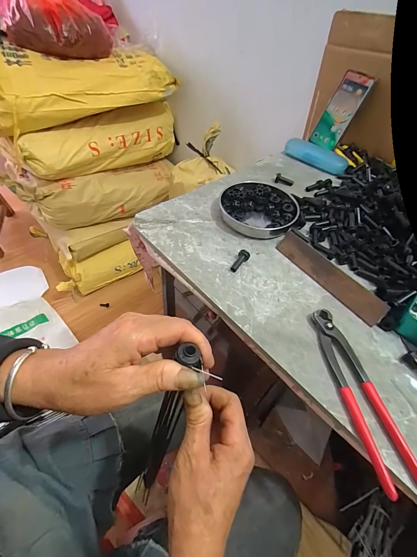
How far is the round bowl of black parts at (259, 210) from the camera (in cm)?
51.1
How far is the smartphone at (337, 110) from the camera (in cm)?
68.8
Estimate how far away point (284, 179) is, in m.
0.588
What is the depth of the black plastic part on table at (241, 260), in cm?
43.3
